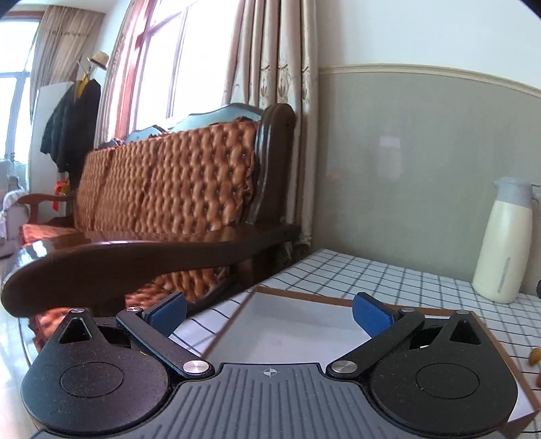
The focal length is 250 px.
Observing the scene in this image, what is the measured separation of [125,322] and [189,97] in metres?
1.363

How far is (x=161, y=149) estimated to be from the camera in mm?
870

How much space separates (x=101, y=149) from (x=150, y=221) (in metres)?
1.045

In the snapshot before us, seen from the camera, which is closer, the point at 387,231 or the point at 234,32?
the point at 387,231

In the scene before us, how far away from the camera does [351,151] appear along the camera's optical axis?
2.188 feet

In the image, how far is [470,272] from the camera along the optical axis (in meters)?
0.511

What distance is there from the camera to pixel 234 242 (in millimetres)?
472

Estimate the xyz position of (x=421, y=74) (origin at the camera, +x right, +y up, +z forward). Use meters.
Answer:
(0.421, 0.442, 0.506)

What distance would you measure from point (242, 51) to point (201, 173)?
18.03 inches

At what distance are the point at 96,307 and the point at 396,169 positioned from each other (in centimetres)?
71.6

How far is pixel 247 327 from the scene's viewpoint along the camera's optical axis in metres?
0.296

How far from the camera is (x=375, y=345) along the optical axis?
0.225ft

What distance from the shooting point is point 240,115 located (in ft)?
2.326

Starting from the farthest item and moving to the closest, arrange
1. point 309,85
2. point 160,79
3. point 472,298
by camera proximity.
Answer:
point 160,79 → point 309,85 → point 472,298

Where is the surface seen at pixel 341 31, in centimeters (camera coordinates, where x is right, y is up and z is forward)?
(23.7, 67.6, 61.8)

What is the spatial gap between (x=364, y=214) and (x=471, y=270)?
13.75 inches

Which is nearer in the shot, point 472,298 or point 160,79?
point 472,298

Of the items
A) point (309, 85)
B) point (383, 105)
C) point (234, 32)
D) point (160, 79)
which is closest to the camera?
point (383, 105)

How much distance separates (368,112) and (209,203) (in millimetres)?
515

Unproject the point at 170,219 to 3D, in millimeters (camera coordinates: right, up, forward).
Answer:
(-311, 43, 747)

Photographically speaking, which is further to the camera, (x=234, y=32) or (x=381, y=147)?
(x=234, y=32)

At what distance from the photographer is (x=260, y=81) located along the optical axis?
2.305 feet

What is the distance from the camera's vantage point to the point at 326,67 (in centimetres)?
65.4
